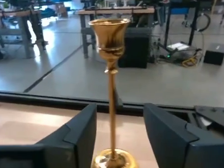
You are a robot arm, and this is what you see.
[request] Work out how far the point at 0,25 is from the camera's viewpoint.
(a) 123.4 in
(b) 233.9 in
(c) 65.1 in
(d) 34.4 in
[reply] (a)
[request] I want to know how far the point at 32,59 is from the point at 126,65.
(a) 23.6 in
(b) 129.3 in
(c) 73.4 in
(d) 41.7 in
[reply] (c)
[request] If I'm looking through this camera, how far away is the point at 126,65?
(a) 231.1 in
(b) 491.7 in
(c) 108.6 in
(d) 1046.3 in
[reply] (c)
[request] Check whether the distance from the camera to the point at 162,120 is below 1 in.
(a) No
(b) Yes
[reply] (a)
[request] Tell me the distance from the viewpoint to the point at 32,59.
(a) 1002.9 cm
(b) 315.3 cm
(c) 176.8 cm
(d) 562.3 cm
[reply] (b)
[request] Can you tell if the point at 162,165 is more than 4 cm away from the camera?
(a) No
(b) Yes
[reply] (b)
